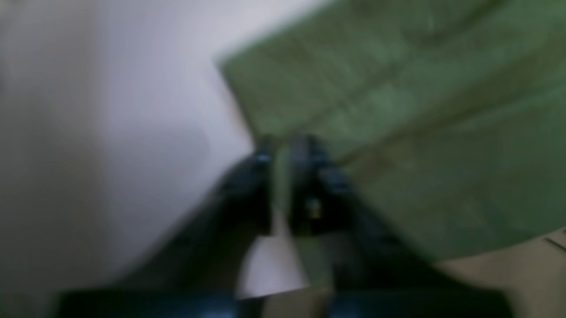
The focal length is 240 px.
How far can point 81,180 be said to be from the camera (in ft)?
0.779

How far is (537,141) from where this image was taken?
0.150m

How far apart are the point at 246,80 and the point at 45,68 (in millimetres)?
201

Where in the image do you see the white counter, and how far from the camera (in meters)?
(110,133), 0.217 meters

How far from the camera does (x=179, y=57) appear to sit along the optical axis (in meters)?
0.187

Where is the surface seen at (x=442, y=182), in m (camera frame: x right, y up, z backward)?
(0.110, -0.015, -0.171)

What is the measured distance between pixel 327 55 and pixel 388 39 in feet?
0.130

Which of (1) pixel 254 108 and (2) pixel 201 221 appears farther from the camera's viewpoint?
(1) pixel 254 108

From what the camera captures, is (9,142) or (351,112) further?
(9,142)

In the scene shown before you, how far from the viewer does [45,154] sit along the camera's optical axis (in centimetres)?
24.2

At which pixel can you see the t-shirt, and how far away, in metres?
(398,124), 0.167 metres

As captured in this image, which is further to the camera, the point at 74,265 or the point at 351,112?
the point at 74,265

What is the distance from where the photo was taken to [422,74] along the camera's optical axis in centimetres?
15.6

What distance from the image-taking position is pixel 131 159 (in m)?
0.217

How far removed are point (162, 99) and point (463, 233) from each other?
0.256 meters

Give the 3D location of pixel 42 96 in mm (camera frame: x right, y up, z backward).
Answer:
(-236, 62, -227)

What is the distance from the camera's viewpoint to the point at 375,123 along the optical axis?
0.170 m

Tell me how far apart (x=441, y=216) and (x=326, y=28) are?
15.7 centimetres

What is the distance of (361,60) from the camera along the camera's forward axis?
161 mm
